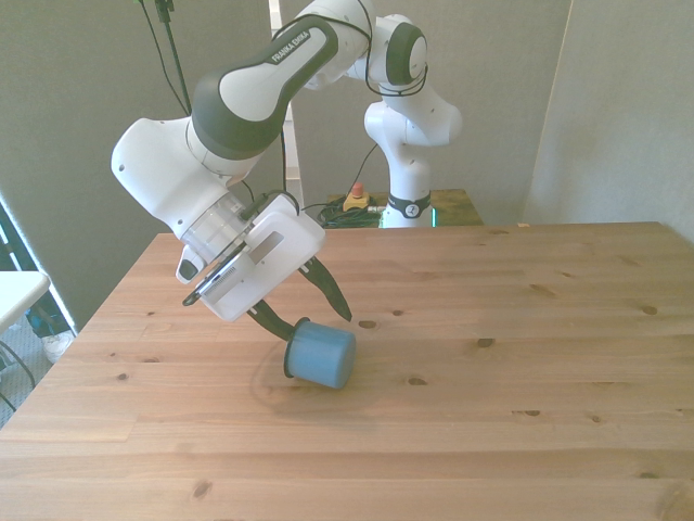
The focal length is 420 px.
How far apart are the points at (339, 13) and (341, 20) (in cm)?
1.0
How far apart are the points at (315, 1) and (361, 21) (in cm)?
8.9
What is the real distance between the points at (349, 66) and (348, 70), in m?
0.008
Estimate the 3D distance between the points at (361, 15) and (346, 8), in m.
0.04
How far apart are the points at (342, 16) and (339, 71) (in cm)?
15.7
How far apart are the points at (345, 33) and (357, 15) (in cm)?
5.0
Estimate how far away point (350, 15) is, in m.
0.66
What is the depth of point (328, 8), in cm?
63.1
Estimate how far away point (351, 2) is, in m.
0.66
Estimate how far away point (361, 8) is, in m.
0.68
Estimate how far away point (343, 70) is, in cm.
78.9
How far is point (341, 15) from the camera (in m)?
0.64
